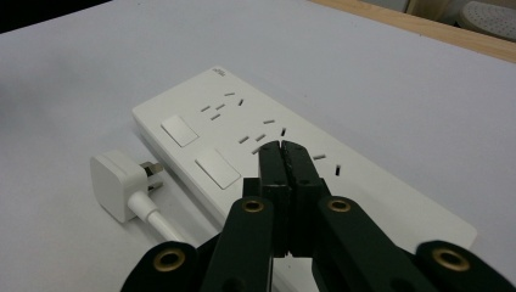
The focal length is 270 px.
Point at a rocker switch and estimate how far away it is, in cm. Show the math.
Position in the image: (218, 167)
Opposite edges: (209, 176), (225, 160)
Span in the image = √((225 - 209)² + (176 - 160)²) = 23 px
Physical span ≈ 1.4 cm
Distance from the camera = focal length · physical span / span in the image = 270 · 1.4 / 23 = 16.4 cm
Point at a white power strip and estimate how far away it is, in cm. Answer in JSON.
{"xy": [390, 195], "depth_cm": 14.1}
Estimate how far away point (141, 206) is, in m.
0.15
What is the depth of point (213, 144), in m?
0.17
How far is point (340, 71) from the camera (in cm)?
26.1
